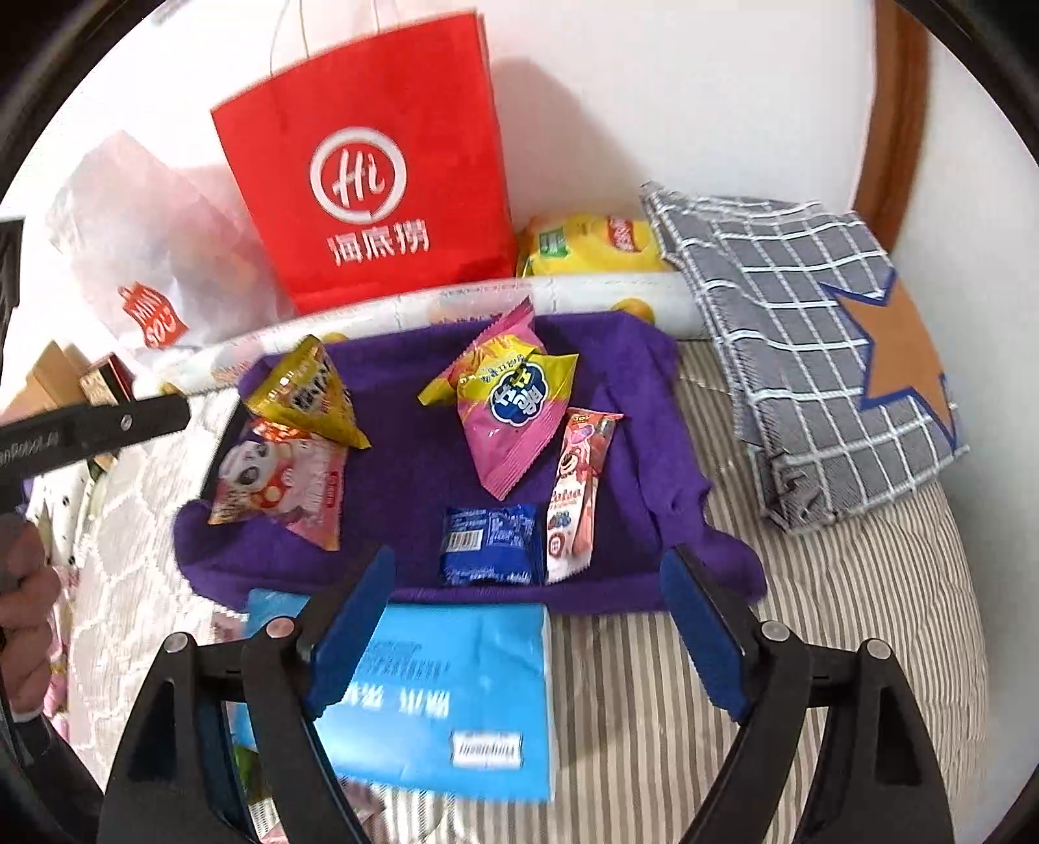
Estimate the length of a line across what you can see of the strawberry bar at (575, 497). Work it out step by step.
Real span ≈ 2.6 cm
Edges: (551, 492), (595, 501)
Span in the image = √((595 - 551)² + (501 - 492)²) = 45 px
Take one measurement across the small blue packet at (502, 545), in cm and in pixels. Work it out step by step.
Real span ≈ 5.8 cm
Edges: (442, 546), (544, 545)
Span in the image = √((544 - 442)² + (546 - 545)²) = 102 px
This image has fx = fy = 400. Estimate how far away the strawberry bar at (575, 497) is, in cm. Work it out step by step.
Distance from the camera = focal length · real span / span in the image = 400 · 2.6 / 45 = 23.1 cm
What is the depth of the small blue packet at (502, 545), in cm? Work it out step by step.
Distance from the camera = focal length · real span / span in the image = 400 · 5.8 / 102 = 22.7 cm
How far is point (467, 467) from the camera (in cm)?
25.6
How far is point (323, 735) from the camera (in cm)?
11.9
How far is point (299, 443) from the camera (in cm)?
23.5
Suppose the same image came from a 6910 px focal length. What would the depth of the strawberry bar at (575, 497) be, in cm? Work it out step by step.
Distance from the camera = focal length · real span / span in the image = 6910 · 2.6 / 45 = 399.2 cm
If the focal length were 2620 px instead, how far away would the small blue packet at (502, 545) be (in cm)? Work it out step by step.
Distance from the camera = focal length · real span / span in the image = 2620 · 5.8 / 102 = 149.0 cm
